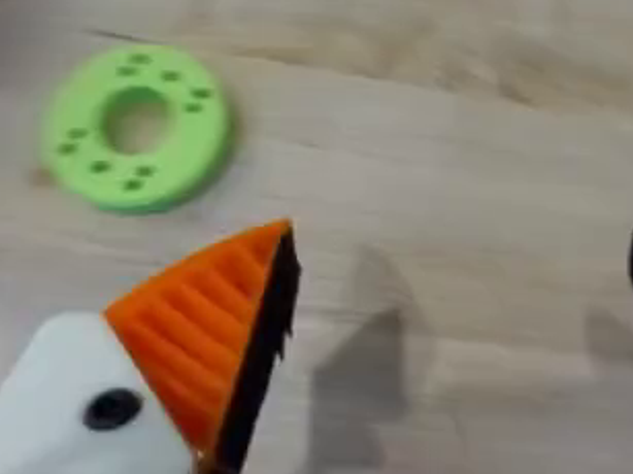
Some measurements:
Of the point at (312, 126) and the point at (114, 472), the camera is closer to the point at (114, 472).
